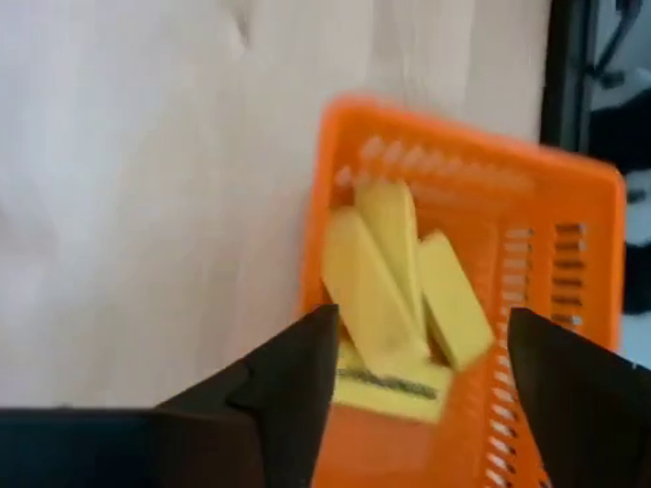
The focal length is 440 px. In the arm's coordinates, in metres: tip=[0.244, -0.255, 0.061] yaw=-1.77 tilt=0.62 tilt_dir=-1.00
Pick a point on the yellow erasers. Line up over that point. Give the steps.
Yellow erasers: pixel (392, 283)
Where the gripper would land: (351, 313)
Gap right in the image ≈ 0.012 m
Gap up in the image ≈ 0.011 m
Image right, in the arm's axes = (cos(yaw), sin(yaw)) = (cos(-1.77), sin(-1.77)) = (-0.198, -0.980)
Image up, in the arm's axes = (-sin(yaw), cos(yaw)) = (0.980, -0.198)
Move = gap right * image right + gap up * image up = 0.012 * (-0.198, -0.980) + 0.011 * (0.980, -0.198) = (0.008, -0.014) m
Target = tip + move = (0.244, -0.255) + (0.008, -0.014) = (0.252, -0.269) m
Distance to move = sqrt(0.008^2 + (-0.014)^2) = 0.016 m
Already lined up (within 0.02 m)? 0.016 < 0.02, so yes
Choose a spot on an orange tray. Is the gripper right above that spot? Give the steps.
Orange tray: pixel (581, 271)
Where the gripper would land: (351, 313)
Gap right in the image ≈ 0.088 m
Gap up in the image ≈ 0.015 m
Image right, in the arm's axes = (cos(yaw), sin(yaw)) = (cos(-1.77), sin(-1.77)) = (-0.198, -0.980)
Image up, in the arm's axes = (-sin(yaw), cos(yaw)) = (0.980, -0.198)
Move = gap right * image right + gap up * image up = 0.088 * (-0.198, -0.980) + 0.015 * (0.980, -0.198) = (-0.003, -0.089) m
Target = tip + move = (0.244, -0.255) + (-0.003, -0.089) = (0.241, -0.344) m
Distance to move = sqrt((-0.003)^2 + (-0.089)^2) = 0.089 m
Lined up (within 0.02 m)? 0.089 >= 0.02, so no
